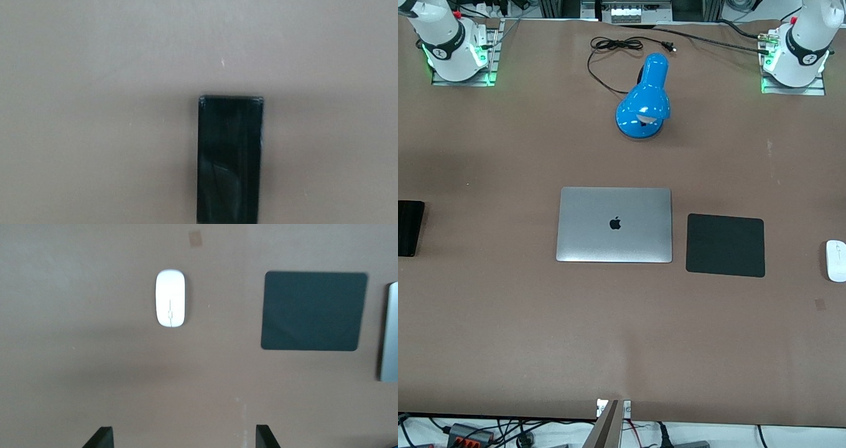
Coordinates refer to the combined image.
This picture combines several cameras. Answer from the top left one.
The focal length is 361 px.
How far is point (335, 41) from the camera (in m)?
0.386
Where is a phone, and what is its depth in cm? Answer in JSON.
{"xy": [229, 160], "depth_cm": 39.9}
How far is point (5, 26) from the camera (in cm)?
37.4
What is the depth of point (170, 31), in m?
0.380
